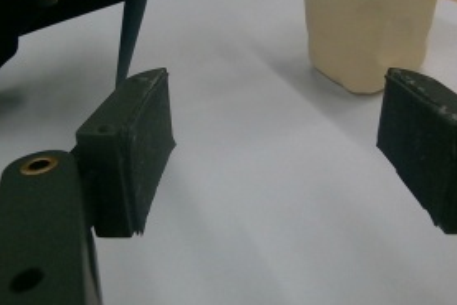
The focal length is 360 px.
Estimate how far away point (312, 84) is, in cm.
32.5
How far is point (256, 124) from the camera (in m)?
0.296
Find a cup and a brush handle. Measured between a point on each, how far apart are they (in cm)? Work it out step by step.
Cup: pixel (373, 9), depth: about 24.5 cm
Brush handle: pixel (132, 17), depth: about 22.6 cm
Difference across the image: about 15.9 cm
Depth difference = 24.5 - 22.6 = 1.9 cm
Total distance = sqrt(difference across the image^2 + depth difference^2) = sqrt(15.9^2 + 1.9^2) = 16.0 cm
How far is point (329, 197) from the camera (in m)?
0.233
